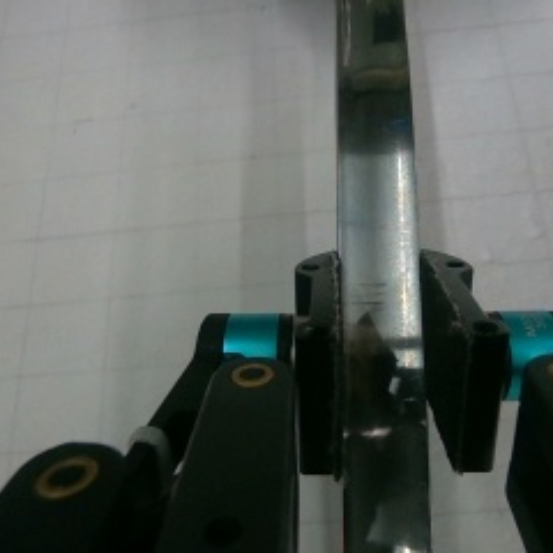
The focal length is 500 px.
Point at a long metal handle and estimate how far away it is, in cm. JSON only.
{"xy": [385, 448], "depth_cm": 7.7}
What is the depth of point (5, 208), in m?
0.152
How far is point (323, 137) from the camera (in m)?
0.150
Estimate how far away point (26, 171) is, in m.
0.156
